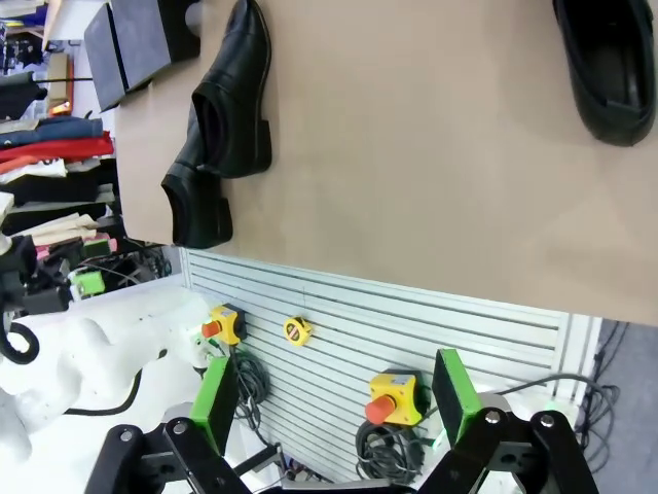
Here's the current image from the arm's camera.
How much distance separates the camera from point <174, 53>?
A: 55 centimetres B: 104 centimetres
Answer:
A
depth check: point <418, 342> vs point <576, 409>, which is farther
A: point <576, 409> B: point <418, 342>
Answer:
B
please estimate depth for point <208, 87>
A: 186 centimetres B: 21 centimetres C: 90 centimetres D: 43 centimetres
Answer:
D
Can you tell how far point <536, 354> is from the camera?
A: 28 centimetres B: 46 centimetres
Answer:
B
